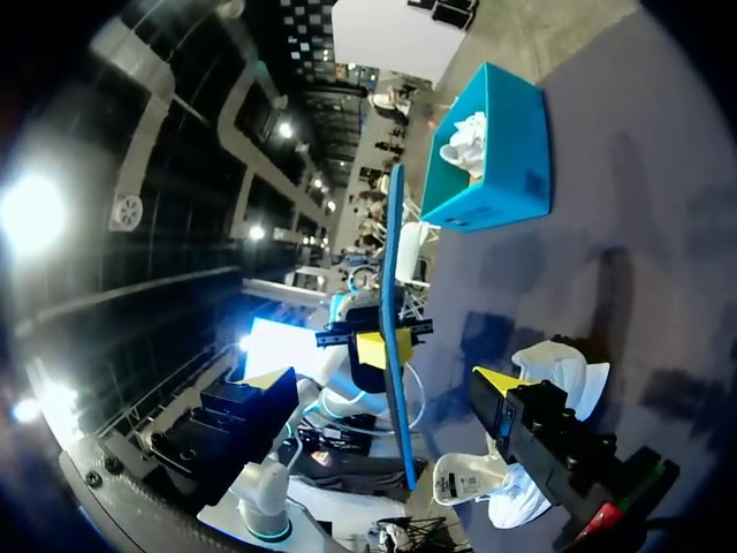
Tell me the distance from the viewpoint to point (267, 270). (Unit: metres) Round it.
6.2 m
Is point (457, 86) nearer to the camera than point (272, 421), or the other way round?
point (272, 421)
If I drew a straight line from point (267, 270) to point (272, 421), how long would it be, in metres? Round it.
6.9 m
please estimate depth for point (369, 175)
(Unit: metres) Round it.
6.4 m
how far point (356, 471) from point (394, 368)
(Unit: metres) Round it.
3.0 m
Which is more close to camera, point (412, 366) or point (356, 471)?
point (412, 366)
Work out how far point (457, 86) is from point (412, 366). (Unit: metres) Round it.
4.5 m
Is point (394, 368) less than 0.11 m from the camera? (yes/no)
no
